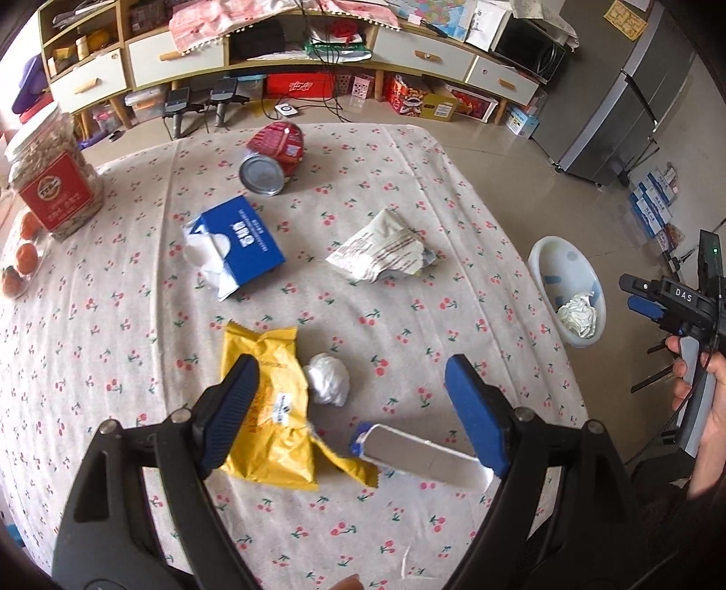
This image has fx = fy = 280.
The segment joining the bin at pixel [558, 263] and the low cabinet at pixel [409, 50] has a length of 1.001 m.
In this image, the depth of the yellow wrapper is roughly 0.179 m.
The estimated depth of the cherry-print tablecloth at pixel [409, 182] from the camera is 0.326 m.
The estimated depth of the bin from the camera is 0.407 m.
